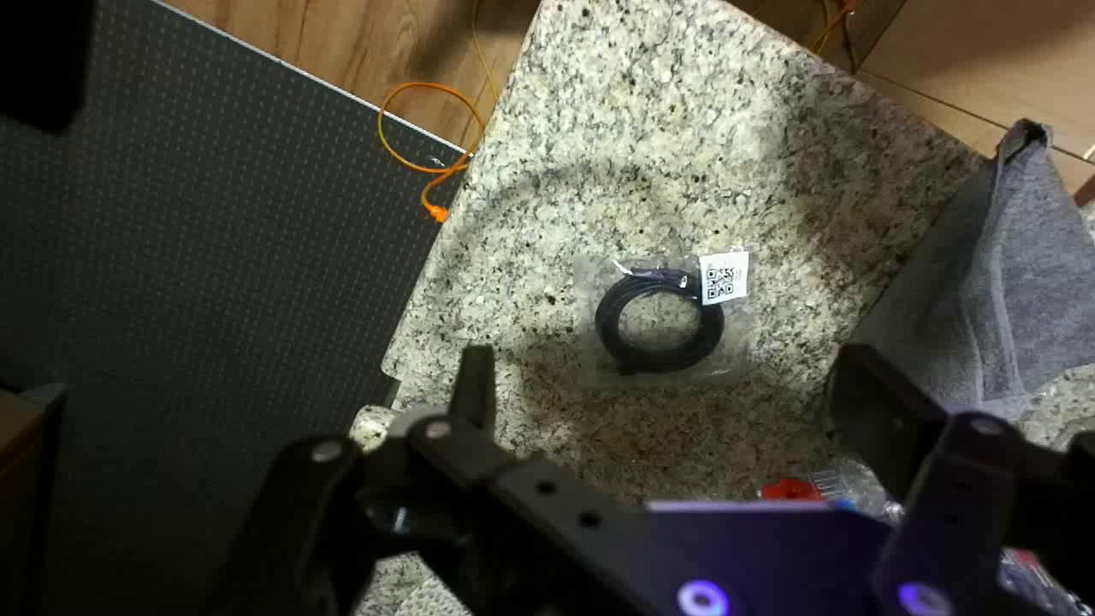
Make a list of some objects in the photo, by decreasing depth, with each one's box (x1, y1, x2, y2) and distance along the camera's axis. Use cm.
black coiled cable: [595, 269, 725, 375], 68.5 cm
clear plastic bag: [574, 249, 758, 388], 67.8 cm
gray cloth: [853, 121, 1095, 420], 61.8 cm

